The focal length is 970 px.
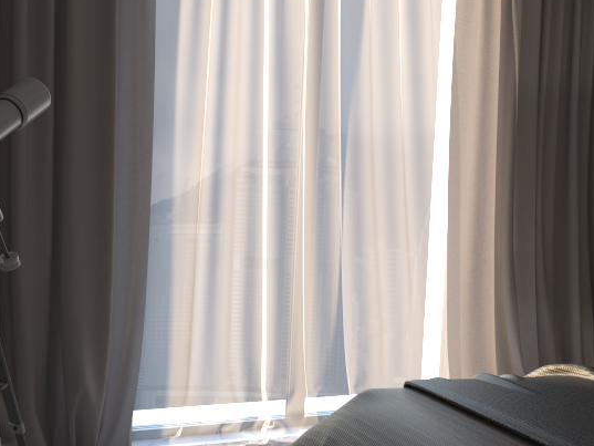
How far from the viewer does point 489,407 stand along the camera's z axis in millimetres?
2257

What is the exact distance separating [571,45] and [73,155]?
2.57 m

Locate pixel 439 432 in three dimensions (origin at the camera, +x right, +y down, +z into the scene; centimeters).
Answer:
(32, 47, 219)

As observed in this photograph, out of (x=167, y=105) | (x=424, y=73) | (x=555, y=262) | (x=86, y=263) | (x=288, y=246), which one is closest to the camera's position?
(x=86, y=263)

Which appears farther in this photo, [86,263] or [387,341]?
[387,341]

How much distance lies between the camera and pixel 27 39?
3.50 m

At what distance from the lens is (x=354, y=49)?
4.25 m

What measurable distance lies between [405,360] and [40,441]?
5.71 ft

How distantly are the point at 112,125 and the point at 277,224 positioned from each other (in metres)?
0.88

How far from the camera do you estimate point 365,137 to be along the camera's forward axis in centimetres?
426

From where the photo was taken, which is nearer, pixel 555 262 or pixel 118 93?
pixel 118 93

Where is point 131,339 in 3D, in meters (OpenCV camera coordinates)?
(-0.63, 0.45, 3.73)

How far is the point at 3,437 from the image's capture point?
3.50 m

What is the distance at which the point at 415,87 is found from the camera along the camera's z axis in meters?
4.42

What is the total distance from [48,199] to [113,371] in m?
0.69

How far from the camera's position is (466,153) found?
14.8 feet

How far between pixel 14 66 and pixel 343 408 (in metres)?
1.76

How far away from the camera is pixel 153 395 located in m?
3.91

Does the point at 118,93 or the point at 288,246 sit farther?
the point at 288,246

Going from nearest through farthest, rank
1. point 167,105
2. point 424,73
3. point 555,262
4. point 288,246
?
point 167,105, point 288,246, point 424,73, point 555,262

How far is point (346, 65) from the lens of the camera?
4.26m

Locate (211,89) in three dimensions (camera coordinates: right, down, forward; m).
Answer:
(-0.35, -0.55, 3.99)

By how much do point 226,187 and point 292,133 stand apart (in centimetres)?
37
